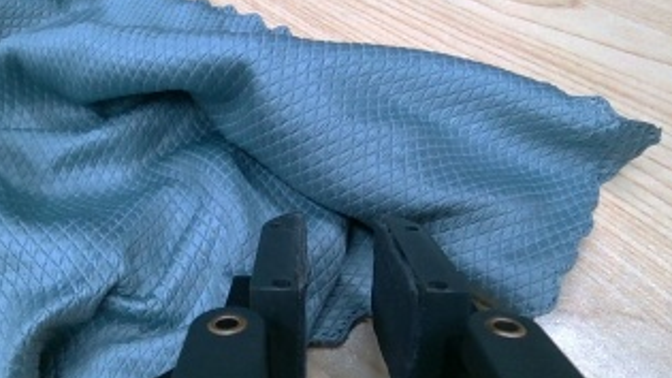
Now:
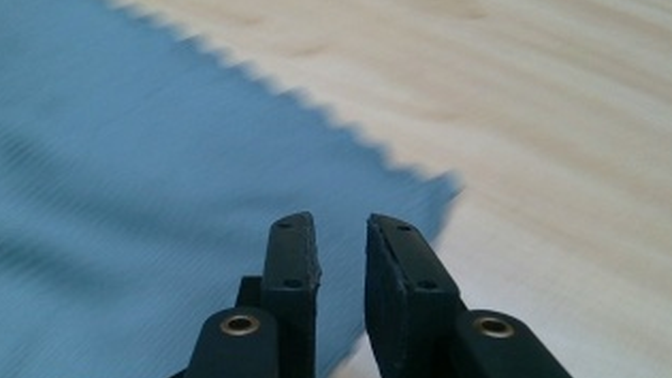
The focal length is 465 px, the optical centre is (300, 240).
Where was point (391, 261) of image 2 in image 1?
on the gripper
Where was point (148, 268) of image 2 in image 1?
hidden
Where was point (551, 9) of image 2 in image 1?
out of view
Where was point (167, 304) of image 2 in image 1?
hidden
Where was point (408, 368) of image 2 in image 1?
on the gripper
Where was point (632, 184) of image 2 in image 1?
out of view
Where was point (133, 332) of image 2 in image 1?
hidden
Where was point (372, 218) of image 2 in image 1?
on the gripper
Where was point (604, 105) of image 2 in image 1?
out of view
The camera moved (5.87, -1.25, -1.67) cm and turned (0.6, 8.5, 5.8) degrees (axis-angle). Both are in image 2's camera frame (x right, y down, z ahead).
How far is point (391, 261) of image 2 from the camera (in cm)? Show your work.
Same point in image 1: it moves with the camera, so can't triangulate
Depth by eye ≈ 8.5 cm
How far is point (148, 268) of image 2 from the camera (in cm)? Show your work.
Same point in image 1: hidden, so can't triangulate
Depth by eye ≈ 14.7 cm
